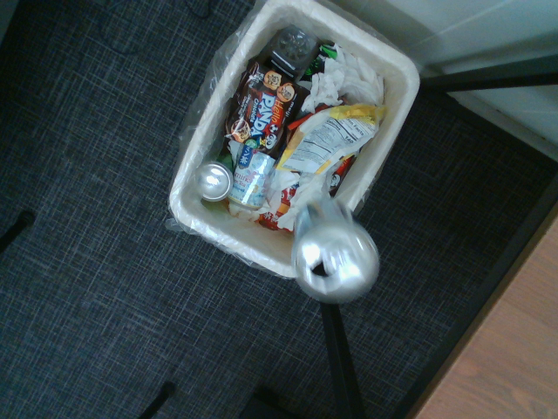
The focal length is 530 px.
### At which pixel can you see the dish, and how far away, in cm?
Can't see any dish.

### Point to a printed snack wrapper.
x=261, y=105

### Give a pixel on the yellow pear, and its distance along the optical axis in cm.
Not in the image.

